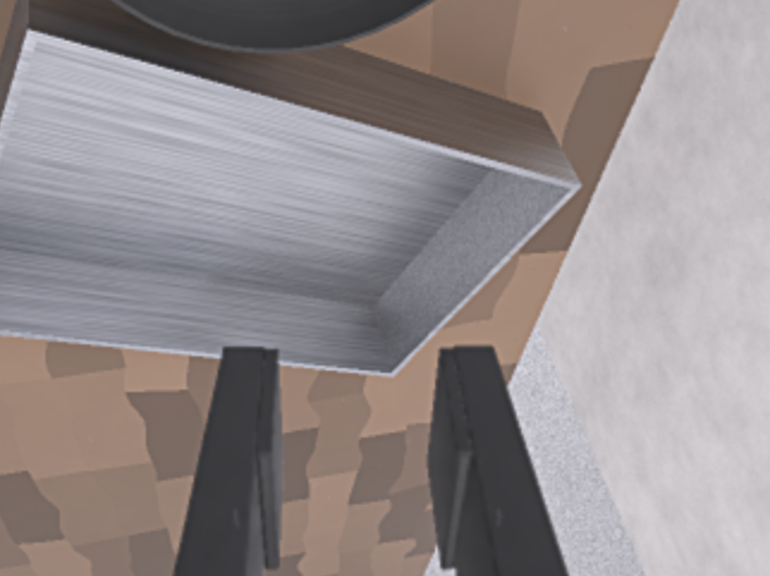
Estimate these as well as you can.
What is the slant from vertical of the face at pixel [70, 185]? About 90°.
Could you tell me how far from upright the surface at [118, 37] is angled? About 0°.
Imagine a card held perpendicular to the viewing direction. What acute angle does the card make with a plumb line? About 34°.
